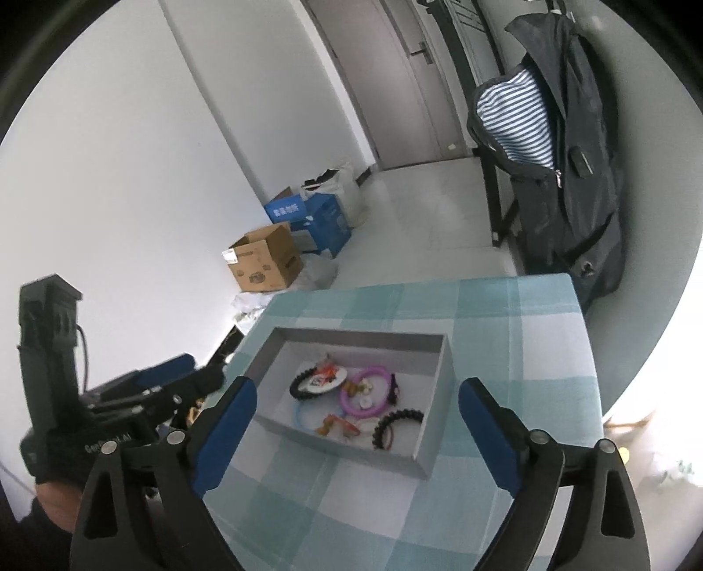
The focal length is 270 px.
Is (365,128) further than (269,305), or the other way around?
(365,128)

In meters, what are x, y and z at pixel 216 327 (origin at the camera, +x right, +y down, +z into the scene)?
(-0.616, 0.101, 1.056)

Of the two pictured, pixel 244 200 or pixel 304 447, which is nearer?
pixel 304 447

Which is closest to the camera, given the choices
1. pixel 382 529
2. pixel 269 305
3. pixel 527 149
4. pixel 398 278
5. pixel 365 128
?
pixel 382 529

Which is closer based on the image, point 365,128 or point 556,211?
point 556,211

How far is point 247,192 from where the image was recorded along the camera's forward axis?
1164 millimetres

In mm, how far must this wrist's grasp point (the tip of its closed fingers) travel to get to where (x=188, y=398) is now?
105

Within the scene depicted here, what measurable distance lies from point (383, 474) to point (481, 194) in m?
1.559

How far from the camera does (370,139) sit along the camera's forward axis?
2139mm

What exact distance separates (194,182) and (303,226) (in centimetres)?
57.7

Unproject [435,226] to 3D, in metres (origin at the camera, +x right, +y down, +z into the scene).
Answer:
(0.377, -0.382, 1.260)

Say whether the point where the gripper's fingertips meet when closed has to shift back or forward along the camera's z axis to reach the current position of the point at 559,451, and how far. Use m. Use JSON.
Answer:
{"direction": "back", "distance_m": 0.076}

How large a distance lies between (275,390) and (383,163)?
97.85 inches

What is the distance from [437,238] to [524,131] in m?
0.963

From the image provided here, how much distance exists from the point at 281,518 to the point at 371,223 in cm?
151.6

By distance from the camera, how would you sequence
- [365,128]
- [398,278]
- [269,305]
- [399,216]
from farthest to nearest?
[365,128]
[399,216]
[398,278]
[269,305]

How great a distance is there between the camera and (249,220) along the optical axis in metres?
1.193

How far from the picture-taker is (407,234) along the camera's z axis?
129.7 cm

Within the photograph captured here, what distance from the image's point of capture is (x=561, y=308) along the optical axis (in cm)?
22.5

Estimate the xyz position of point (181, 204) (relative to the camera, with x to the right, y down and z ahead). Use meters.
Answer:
(-0.723, -0.408, 0.876)

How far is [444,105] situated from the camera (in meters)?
1.682

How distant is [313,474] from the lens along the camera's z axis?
203 millimetres

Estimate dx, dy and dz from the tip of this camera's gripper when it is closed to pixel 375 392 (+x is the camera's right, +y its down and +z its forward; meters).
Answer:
(0.014, 0.046, 0.117)

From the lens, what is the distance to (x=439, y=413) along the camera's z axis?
0.174 metres

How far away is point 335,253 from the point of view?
1.376 m

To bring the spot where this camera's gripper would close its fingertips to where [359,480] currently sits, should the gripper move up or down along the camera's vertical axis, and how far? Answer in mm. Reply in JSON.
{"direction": "down", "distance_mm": 106}

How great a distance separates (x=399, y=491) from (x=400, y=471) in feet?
0.062
